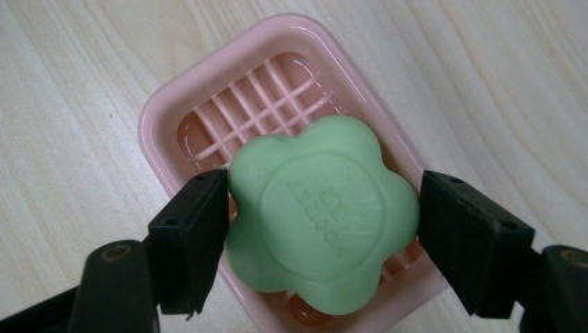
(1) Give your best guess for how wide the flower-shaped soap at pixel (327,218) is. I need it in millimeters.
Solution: 50 mm
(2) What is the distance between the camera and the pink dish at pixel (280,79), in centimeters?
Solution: 12.7 cm
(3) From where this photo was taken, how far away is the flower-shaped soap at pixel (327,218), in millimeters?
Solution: 90 mm
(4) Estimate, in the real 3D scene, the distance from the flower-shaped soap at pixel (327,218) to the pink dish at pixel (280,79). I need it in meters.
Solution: 0.066 m
